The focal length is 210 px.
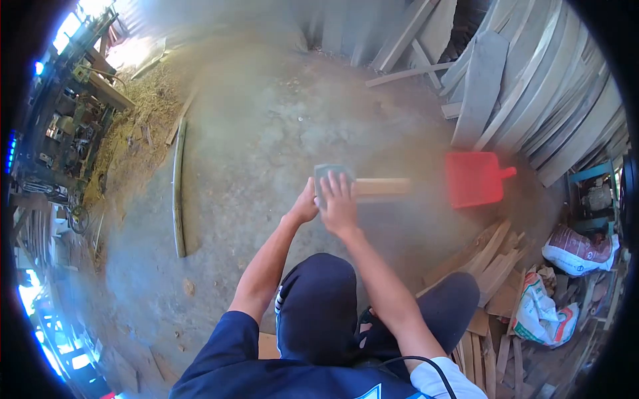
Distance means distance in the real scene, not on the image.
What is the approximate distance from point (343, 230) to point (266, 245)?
0.595 feet

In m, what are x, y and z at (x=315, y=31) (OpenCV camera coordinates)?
(-0.047, -0.935, 0.827)

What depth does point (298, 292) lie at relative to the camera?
355 millimetres

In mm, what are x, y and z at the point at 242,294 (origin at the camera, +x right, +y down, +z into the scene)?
(-155, 173, 337)

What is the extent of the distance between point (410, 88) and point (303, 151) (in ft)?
2.155

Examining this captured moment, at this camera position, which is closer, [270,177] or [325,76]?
[270,177]

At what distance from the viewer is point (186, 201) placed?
2.412 feet

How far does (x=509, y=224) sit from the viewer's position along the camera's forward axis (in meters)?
0.749

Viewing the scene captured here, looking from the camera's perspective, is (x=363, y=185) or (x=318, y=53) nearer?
(x=363, y=185)

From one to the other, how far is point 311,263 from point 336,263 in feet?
0.161

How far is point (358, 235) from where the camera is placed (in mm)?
477

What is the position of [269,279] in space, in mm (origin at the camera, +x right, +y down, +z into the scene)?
(-112, 159, 391)

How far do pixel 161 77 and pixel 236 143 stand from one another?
2.764 ft

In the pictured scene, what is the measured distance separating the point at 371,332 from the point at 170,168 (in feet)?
3.554

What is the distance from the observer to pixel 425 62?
2.571 ft

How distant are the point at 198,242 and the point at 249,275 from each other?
511 mm

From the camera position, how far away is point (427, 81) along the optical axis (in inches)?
35.19

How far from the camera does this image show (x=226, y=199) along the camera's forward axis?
2.462 feet

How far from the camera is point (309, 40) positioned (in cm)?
83.9

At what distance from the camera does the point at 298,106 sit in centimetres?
83.0
